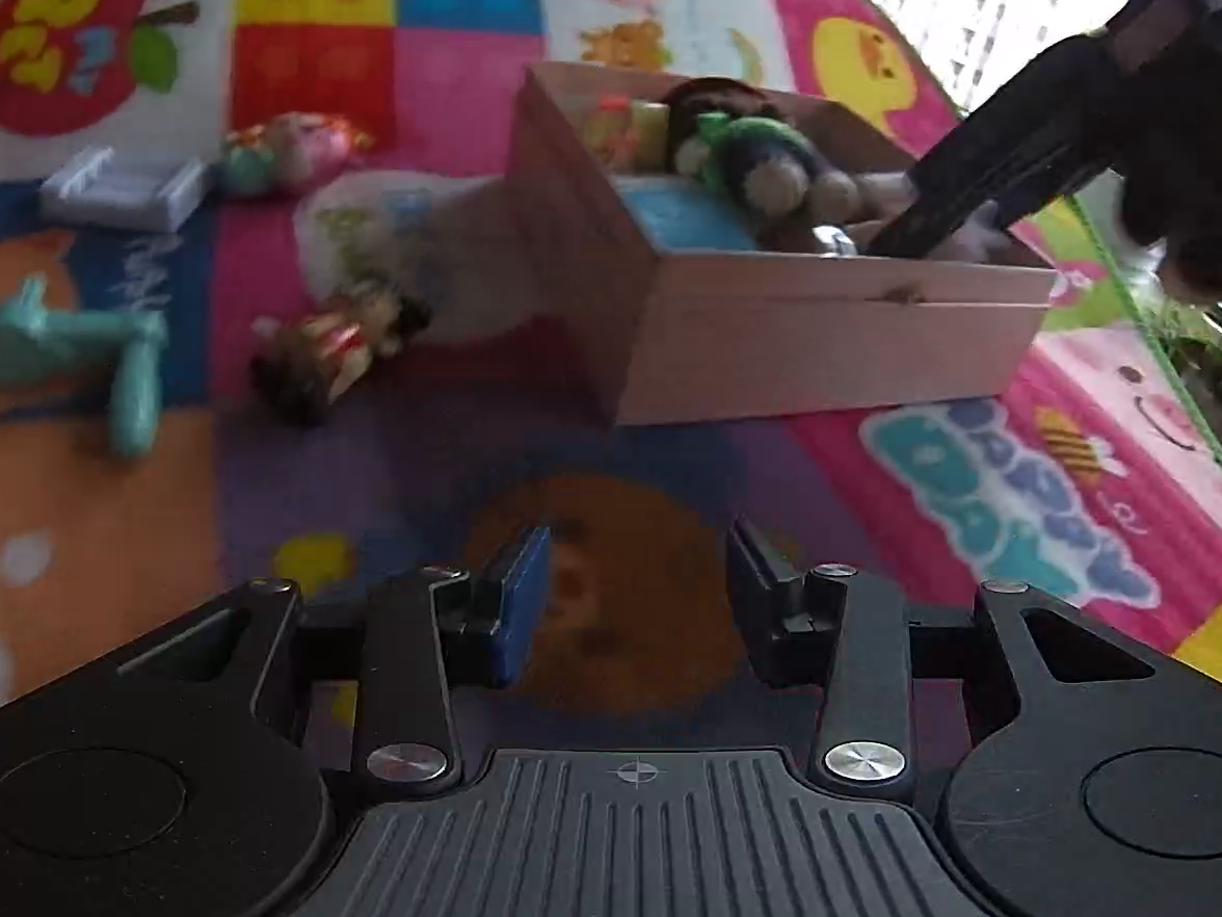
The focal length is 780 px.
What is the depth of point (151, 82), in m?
0.353
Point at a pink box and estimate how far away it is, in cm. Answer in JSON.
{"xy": [692, 335], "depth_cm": 24.9}
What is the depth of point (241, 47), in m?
0.382
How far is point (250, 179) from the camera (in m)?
0.324
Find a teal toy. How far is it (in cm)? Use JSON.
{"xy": [28, 344], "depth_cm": 19.7}
